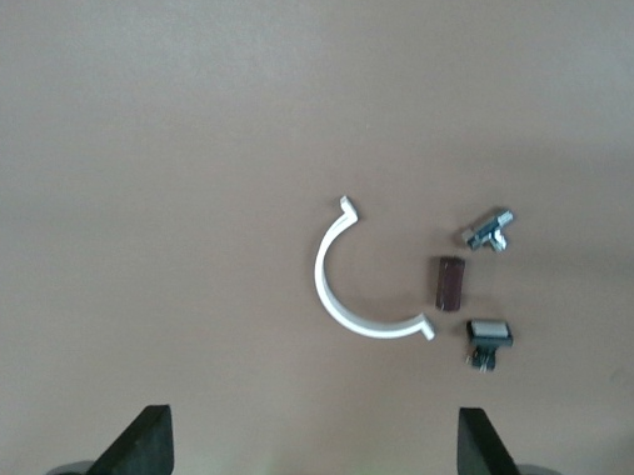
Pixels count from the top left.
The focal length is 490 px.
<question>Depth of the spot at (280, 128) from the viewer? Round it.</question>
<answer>Maybe 55 cm.</answer>
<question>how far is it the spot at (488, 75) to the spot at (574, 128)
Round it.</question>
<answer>Around 11 cm.</answer>
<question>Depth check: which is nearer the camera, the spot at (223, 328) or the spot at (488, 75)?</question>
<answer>The spot at (488, 75), it seems.</answer>
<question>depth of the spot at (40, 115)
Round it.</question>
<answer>Looks like 58 cm.</answer>
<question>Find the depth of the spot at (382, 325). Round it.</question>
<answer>Approximately 60 cm.</answer>
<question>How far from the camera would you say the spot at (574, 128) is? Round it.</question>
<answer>Approximately 51 cm.</answer>
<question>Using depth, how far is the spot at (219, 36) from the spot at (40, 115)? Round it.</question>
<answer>About 23 cm, straight-line.</answer>
